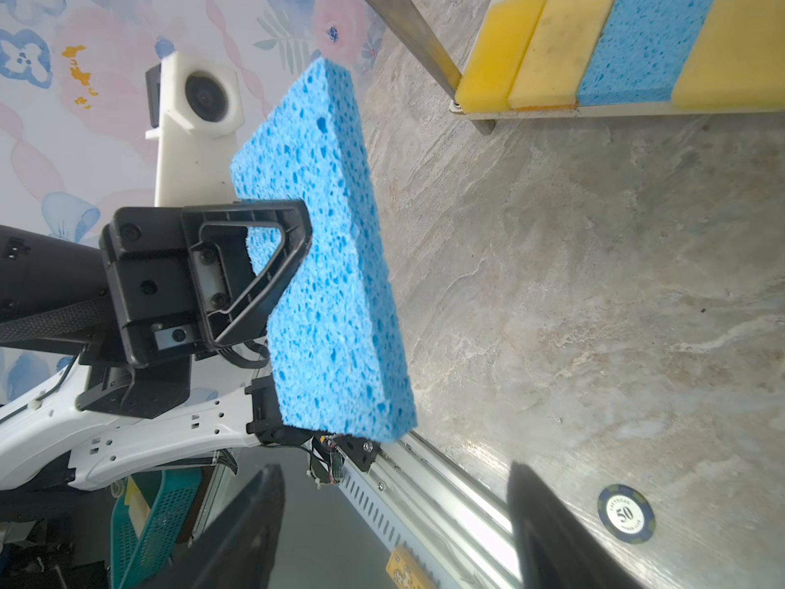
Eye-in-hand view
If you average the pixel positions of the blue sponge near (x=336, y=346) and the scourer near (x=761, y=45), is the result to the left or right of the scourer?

Left

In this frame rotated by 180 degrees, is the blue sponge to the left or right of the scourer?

Right

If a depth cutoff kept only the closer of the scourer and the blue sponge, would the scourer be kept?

No

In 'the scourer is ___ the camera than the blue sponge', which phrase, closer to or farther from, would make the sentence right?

Farther from

